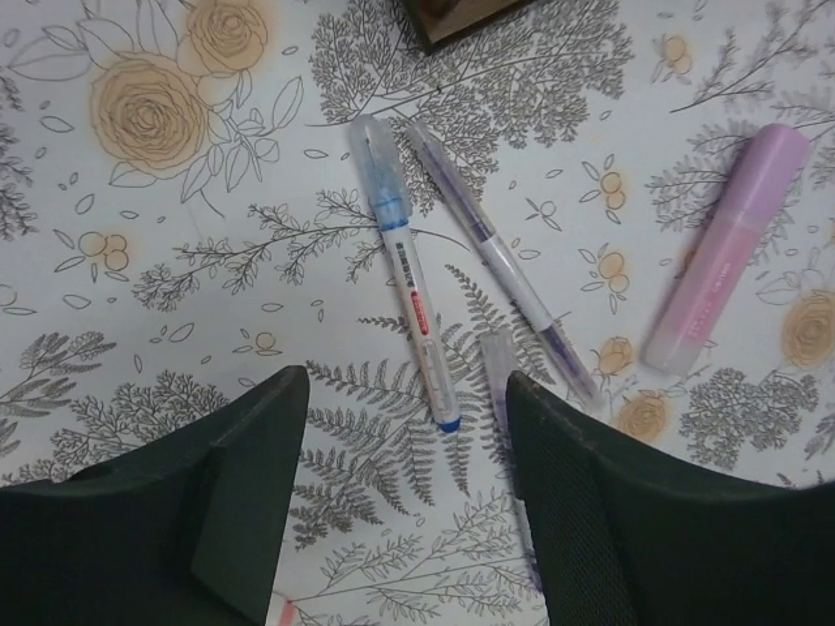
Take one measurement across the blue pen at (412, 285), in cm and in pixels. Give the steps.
Real size: about 13.3 cm
Endpoints: (364, 116), (454, 431)
Size in pixels = sqrt((454 - 364)^2 + (431 - 116)^2) = 328 px
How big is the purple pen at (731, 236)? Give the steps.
Real size: about 11.7 cm
Endpoints: (661, 369), (790, 128)
Size in pixels = sqrt((790 - 661)^2 + (369 - 128)^2) = 273 px
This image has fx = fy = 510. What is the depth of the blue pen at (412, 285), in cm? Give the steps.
Depth = focal length * real size / size in pixels = 510 * 13.3 / 328 = 20.7 cm
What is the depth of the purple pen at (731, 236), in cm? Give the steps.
Depth = focal length * real size / size in pixels = 510 * 11.7 / 273 = 21.9 cm
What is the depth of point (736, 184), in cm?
22.4
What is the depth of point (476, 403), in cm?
23.4
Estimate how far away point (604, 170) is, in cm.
22.1
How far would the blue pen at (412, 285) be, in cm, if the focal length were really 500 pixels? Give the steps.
Depth = focal length * real size / size in pixels = 500 * 13.3 / 328 = 20.3 cm
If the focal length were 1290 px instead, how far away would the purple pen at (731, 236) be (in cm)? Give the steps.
Depth = focal length * real size / size in pixels = 1290 * 11.7 / 273 = 55.3 cm
